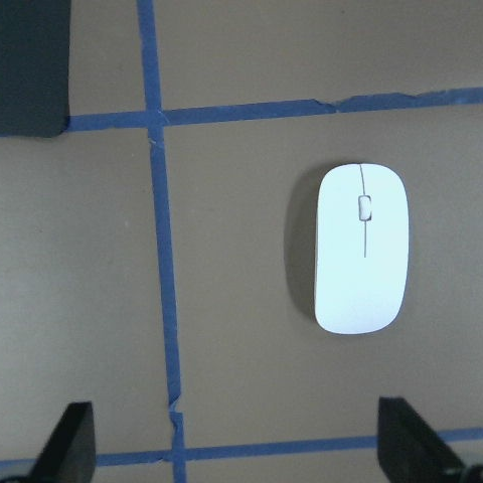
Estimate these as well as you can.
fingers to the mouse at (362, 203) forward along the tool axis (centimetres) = 13.6
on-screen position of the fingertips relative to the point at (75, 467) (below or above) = above
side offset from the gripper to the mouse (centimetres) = 8.9 to the right
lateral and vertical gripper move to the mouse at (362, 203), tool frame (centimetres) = 8.9 to the right, then 6.6 up
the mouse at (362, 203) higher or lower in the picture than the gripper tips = higher
